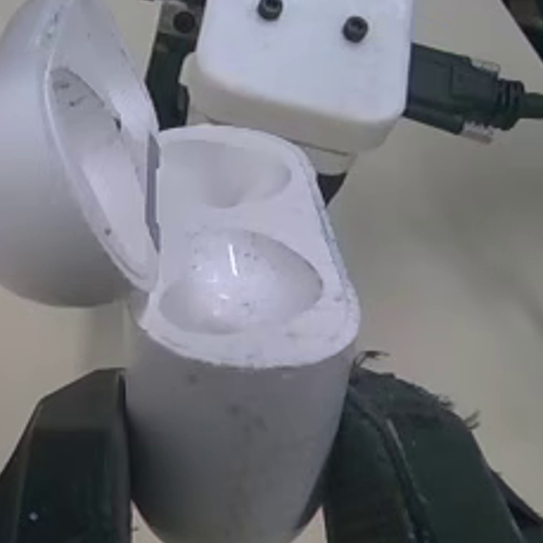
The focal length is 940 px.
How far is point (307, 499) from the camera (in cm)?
8.7
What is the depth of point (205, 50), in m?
0.193
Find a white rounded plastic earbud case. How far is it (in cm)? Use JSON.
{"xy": [84, 205], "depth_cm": 7.8}
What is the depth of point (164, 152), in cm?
10.4
